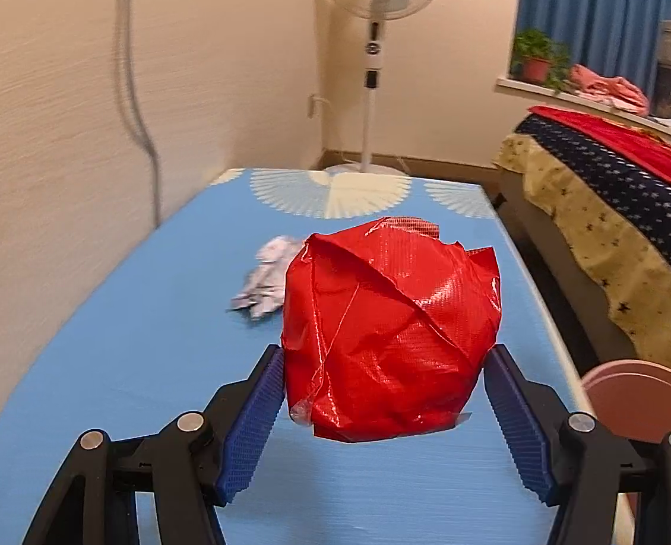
The distance between the camera and the blue table seen at (151, 345) comes out to 11.5 inches.
The estimated depth of the surface at (658, 472) from the camera is 1.8 inches.
Of the pair the surface at (631, 32) and the red plastic wad seen at (391, 327), the one farther out is the surface at (631, 32).
The camera sees the surface at (481, 183) at a depth of 60.9 inches.
Between the surface at (288, 445) and the surface at (344, 97), the one more in the foreground is the surface at (288, 445).
